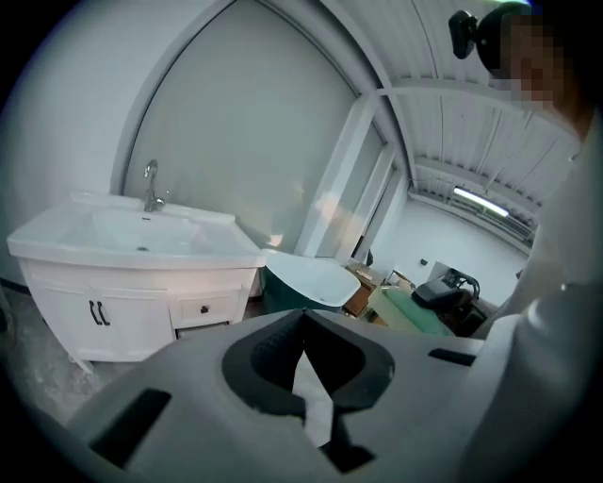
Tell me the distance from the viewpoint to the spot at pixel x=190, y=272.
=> I'd say 400 mm.
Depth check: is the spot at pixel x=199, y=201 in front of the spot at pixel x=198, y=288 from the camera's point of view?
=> no
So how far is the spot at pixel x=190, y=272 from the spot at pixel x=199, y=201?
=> Somewhere around 649 mm.
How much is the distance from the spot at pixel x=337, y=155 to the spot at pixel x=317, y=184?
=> The distance is about 379 mm.
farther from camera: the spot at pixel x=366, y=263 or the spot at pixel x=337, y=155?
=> That would be the spot at pixel x=366, y=263.
